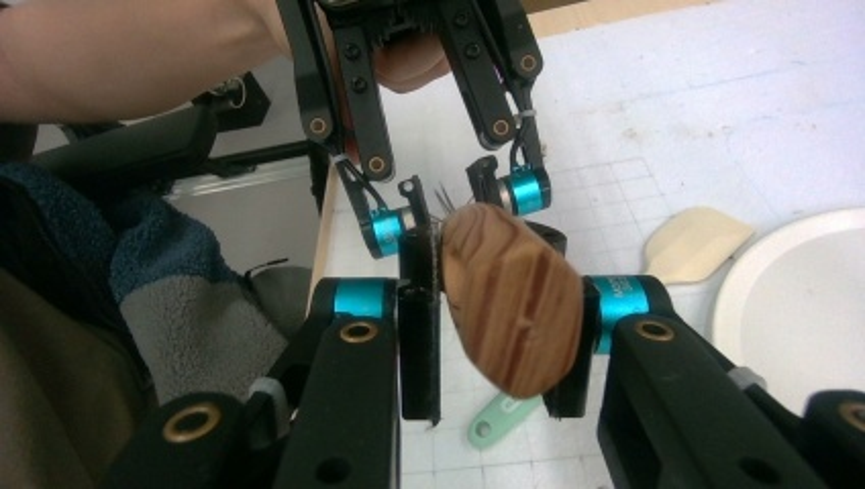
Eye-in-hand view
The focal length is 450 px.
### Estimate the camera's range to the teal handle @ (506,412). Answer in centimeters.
22.4 cm

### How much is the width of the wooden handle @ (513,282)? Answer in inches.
0.8 in

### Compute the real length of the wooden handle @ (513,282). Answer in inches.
1.2 in

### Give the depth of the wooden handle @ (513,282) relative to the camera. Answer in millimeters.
73 mm

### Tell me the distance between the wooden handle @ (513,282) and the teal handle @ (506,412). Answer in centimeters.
17.3 cm

